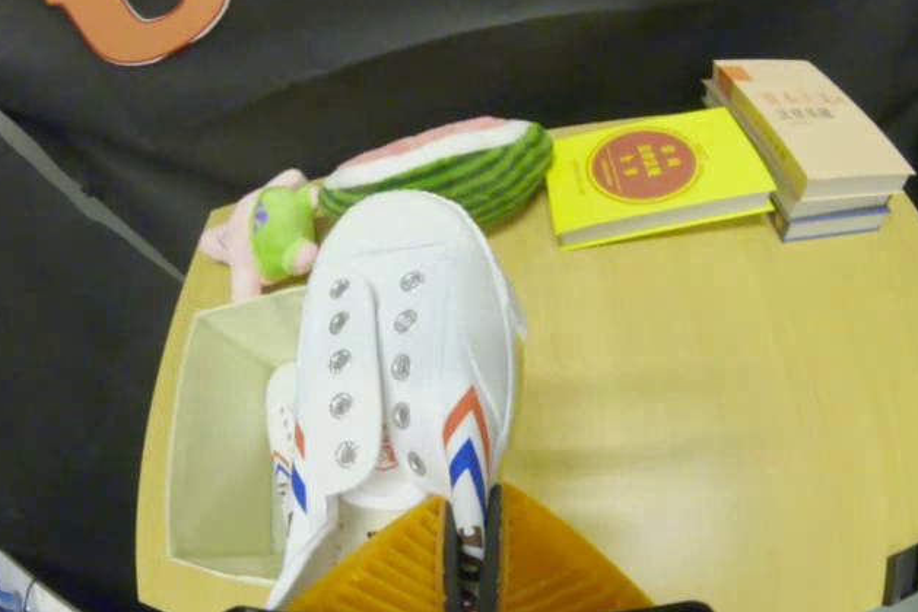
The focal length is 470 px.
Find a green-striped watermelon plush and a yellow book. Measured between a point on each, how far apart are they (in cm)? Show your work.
Green-striped watermelon plush: pixel (473, 161), depth ~ 49.9 cm
Yellow book: pixel (667, 171), depth ~ 51.7 cm
Difference in the image plane ~ 23.7 cm
Depth difference = 51.7 - 49.9 = 1.8 cm
Distance = sqrt(difference in the image plane**2 + depth difference**2) = sqrt(23.7**2 + 1.8**2) = 23.8 cm
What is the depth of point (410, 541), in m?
0.110
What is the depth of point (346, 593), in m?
0.084
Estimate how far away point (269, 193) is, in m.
0.573
